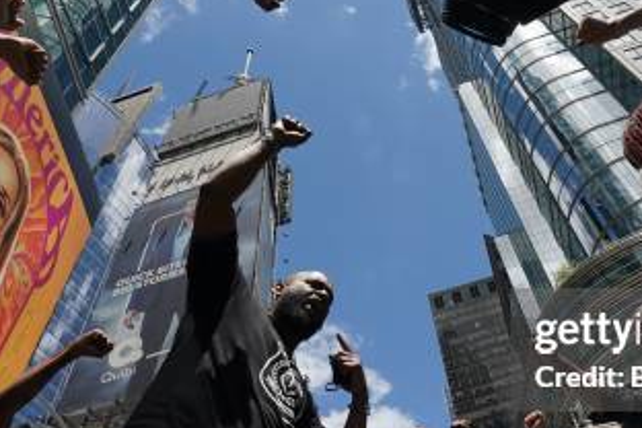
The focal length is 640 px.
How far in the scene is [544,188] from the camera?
5048cm

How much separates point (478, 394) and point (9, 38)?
263 ft

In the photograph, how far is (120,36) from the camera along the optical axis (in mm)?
38204

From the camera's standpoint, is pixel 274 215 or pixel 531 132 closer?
pixel 531 132

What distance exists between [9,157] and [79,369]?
25.5 meters

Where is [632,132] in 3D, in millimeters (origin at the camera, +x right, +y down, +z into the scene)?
(1173, -306, 2264)

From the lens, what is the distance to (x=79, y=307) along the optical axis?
41266 mm

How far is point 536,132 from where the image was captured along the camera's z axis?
46.7m

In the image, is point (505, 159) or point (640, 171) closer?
point (640, 171)

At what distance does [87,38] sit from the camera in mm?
33284

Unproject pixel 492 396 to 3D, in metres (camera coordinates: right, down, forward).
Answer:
(21.29, 22.43, 76.37)

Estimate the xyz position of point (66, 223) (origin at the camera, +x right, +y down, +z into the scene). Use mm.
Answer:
(-5919, 215, 15893)

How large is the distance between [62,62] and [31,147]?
14.1 m

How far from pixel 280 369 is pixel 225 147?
5617cm

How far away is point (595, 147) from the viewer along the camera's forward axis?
1507 inches

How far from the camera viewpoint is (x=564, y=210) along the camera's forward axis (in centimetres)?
4429

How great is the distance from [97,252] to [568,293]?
31.2 metres

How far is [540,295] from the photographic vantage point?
51185mm

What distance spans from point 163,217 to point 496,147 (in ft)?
125

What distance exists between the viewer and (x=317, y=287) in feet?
9.36

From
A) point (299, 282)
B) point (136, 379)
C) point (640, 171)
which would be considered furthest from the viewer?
point (136, 379)

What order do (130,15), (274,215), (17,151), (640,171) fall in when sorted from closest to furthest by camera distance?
(640,171) → (17,151) → (130,15) → (274,215)

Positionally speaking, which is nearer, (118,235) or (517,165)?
(118,235)
